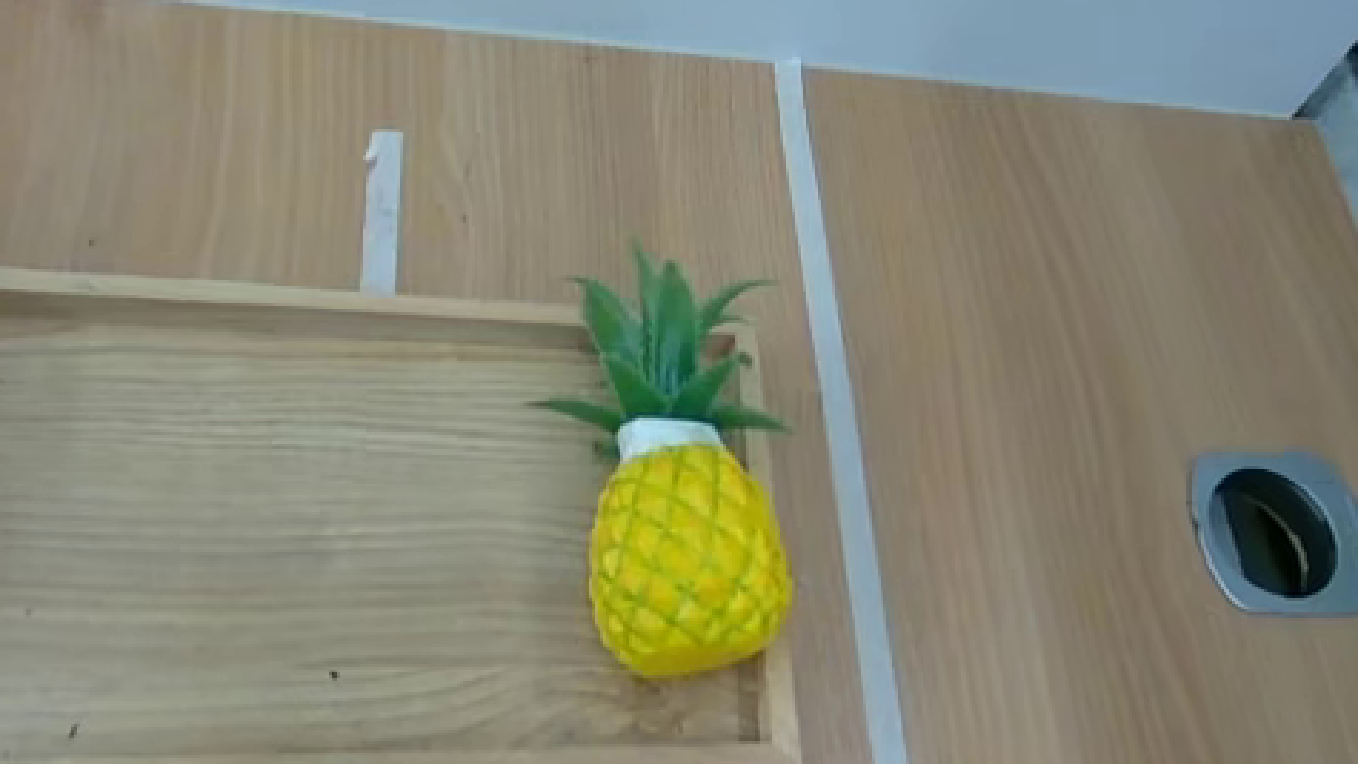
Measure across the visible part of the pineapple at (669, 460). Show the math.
Physical span ≈ 12.9 cm
Edge pixels: (636, 250), (704, 671)
Apparent span = sqrt((704 - 636)^2 + (671 - 250)^2) = 426 px
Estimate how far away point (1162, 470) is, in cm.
43.0
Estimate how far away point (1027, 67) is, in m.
0.50
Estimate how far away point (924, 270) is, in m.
0.45
